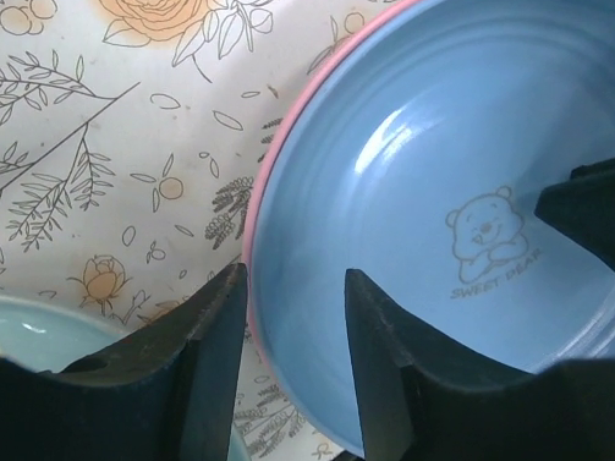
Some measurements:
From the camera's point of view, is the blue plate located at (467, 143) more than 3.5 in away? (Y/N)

Y

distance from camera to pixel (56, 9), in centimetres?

15.9 cm

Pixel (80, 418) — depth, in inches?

1.8 in

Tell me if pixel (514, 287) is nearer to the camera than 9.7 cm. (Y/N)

N

